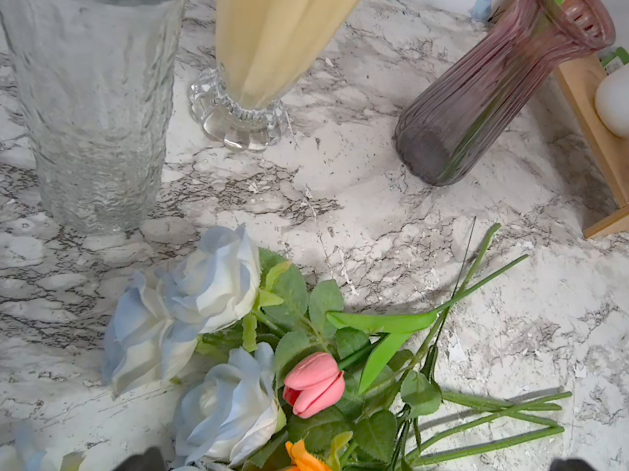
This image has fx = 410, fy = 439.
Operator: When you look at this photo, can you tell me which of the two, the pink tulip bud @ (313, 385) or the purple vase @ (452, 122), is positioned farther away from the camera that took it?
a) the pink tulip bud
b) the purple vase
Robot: b)
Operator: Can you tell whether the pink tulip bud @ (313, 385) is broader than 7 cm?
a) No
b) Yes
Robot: a)
